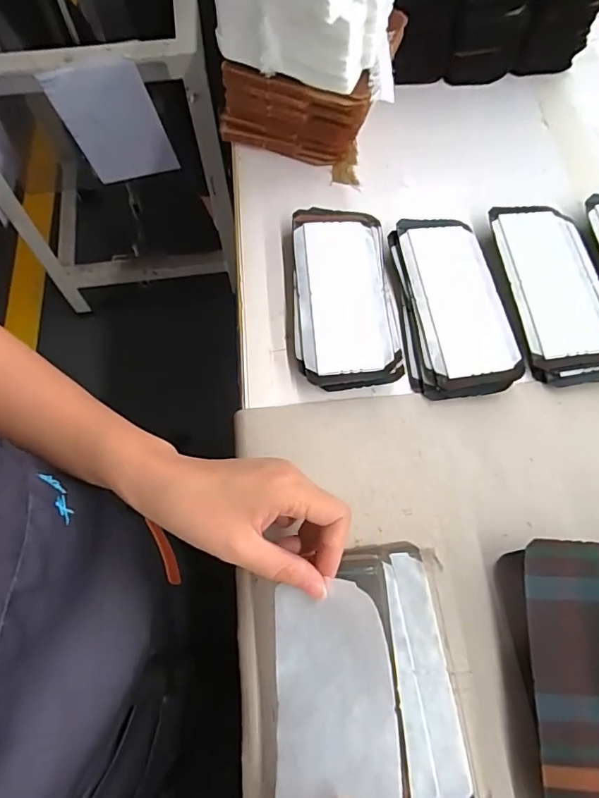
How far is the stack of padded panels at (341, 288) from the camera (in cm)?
44.2
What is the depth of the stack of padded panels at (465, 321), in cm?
43.6
